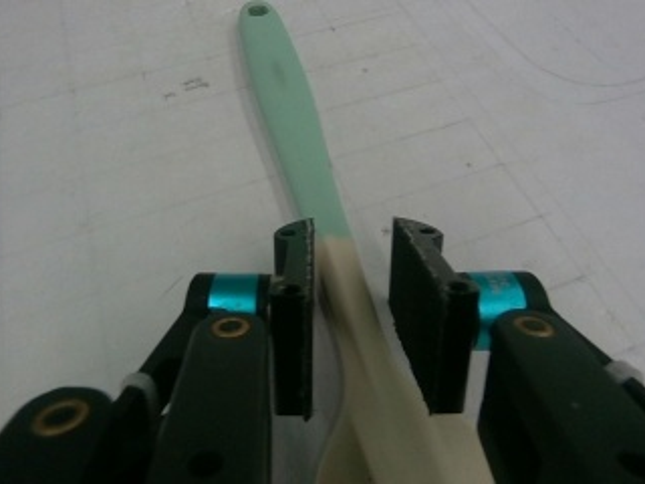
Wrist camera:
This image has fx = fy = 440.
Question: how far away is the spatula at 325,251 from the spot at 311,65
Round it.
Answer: The vector from the spot at 311,65 to the spatula at 325,251 has a length of 7 centimetres.

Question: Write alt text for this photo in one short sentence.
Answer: A black gripper with teal parts is open around a green and cream utensil on a pale, marked surface.

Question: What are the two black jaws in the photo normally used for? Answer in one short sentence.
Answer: They are used to grip and hold objects.

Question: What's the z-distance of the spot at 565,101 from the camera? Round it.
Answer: From the viewpoint of this photo, the spot at 565,101 is 14 centimetres away.

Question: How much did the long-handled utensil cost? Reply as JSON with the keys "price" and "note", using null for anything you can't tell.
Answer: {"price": null, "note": "The price can't be told from the photo."}

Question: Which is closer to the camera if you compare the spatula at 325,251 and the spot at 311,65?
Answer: Of the spot at 311,65 and the spatula at 325,251, the one nearer the lens is the spatula at 325,251.

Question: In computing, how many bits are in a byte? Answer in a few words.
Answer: Eight bits.

